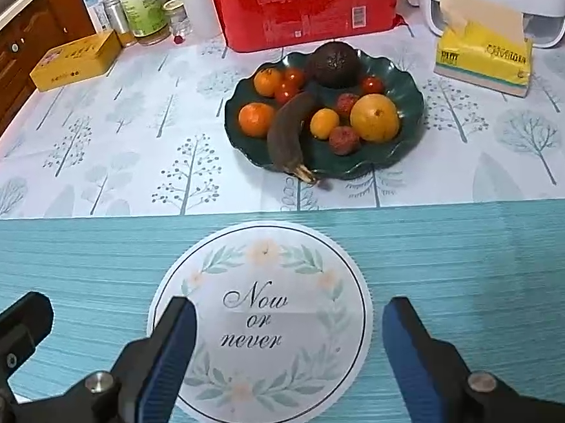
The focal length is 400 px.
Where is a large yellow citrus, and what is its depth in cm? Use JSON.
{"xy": [375, 117], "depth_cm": 40.3}
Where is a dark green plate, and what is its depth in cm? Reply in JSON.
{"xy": [400, 88], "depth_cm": 46.9}
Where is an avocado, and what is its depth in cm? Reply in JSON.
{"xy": [332, 64], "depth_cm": 47.5}
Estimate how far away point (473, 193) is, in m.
0.38
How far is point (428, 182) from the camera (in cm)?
39.6
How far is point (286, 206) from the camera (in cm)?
40.6
